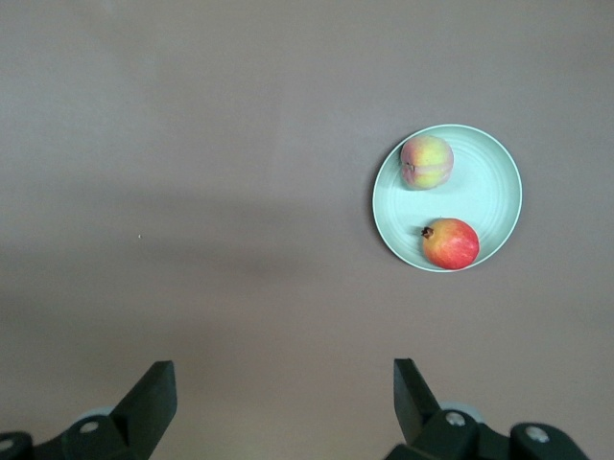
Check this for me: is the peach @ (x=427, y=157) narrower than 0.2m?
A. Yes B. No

A. Yes

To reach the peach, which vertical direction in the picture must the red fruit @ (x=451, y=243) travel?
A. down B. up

B. up

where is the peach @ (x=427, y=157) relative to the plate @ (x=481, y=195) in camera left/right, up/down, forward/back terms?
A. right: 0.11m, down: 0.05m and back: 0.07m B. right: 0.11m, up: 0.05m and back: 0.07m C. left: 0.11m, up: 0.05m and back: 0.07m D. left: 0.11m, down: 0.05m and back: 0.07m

C. left: 0.11m, up: 0.05m and back: 0.07m

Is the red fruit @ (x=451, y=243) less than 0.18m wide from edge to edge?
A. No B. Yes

B. Yes

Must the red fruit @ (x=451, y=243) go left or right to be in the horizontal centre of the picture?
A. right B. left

B. left

